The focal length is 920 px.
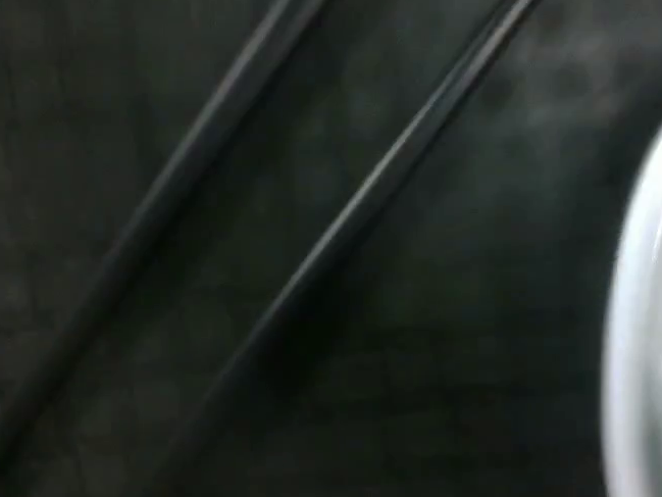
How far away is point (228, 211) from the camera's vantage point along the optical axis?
0.540ft

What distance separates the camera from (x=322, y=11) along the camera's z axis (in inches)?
6.28

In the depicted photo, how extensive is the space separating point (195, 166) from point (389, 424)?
0.056 metres

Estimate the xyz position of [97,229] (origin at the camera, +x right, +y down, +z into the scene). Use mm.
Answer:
(-40, -3, 167)

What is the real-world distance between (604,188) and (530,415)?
0.042m

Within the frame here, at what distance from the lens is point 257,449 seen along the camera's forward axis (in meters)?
0.167

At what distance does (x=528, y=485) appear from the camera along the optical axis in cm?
16.0

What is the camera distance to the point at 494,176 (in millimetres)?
158

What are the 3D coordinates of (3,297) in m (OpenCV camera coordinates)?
(-0.057, 0.009, 0.171)

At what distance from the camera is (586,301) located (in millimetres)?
157

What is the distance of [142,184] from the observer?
166 millimetres

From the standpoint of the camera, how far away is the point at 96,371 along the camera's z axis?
0.555 feet

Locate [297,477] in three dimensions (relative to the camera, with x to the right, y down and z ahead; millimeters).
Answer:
(-6, 41, 166)

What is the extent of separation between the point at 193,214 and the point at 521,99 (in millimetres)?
60

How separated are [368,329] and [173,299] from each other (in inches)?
1.36

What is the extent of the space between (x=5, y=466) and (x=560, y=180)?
11.0 cm

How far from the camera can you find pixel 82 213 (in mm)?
168

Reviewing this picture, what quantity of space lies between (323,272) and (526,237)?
0.036 metres
